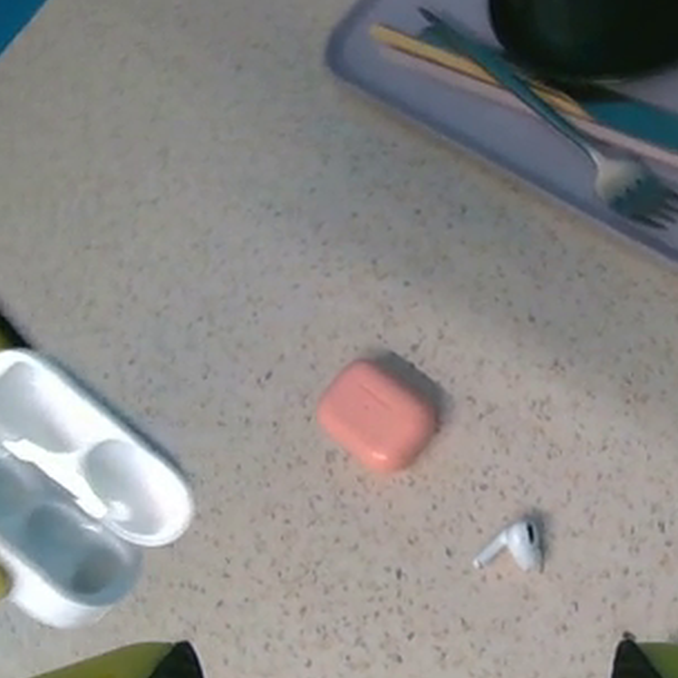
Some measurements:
Input: Ignore everything else; how wide is the pink case near (375, 418)? Reply in plain English.
Output: From the image, the width of the pink case near (375, 418) is estimated at 2.3 inches.
Input: The fork near (627, 186) from the pink case near (375, 418), distance? Reply in plain English.
Output: Taking depth into account, the fork near (627, 186) and the pink case near (375, 418) are 6.9 inches apart.
Input: distance camera the fork near (627, 186)
Reply in plain English.
Output: Relative to the camera, the fork near (627, 186) sits at a depth of 17.5 inches.
